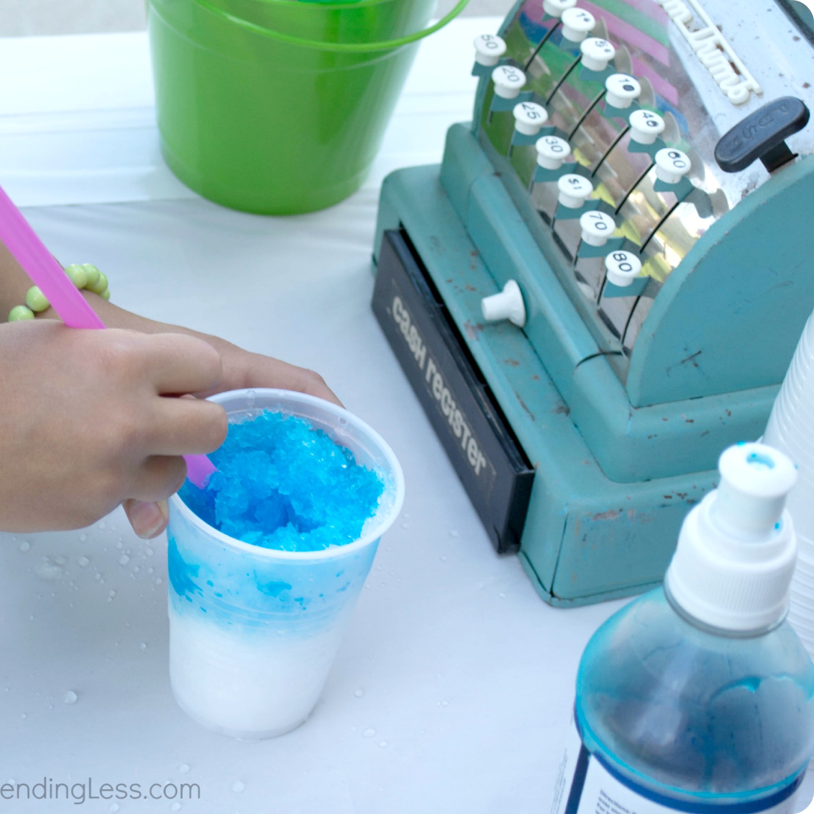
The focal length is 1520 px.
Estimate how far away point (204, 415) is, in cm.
50.3
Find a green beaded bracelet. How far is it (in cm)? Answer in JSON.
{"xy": [77, 279], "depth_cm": 59.7}
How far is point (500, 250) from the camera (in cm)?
63.9
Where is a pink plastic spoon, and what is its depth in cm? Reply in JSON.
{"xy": [27, 247], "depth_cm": 46.7}
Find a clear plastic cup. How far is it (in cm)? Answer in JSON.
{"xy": [268, 593], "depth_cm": 49.2}
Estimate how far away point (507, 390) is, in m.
0.603
